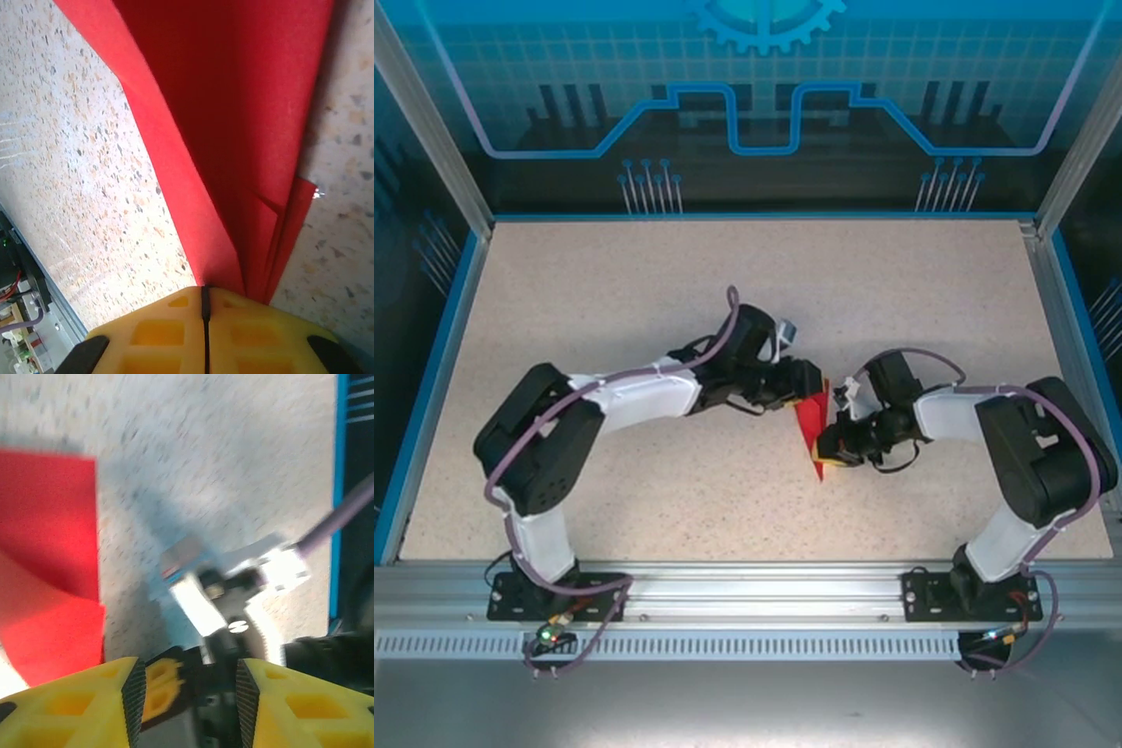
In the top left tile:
- the folded paper at column 225, row 117 fingertip range: 6 cm.
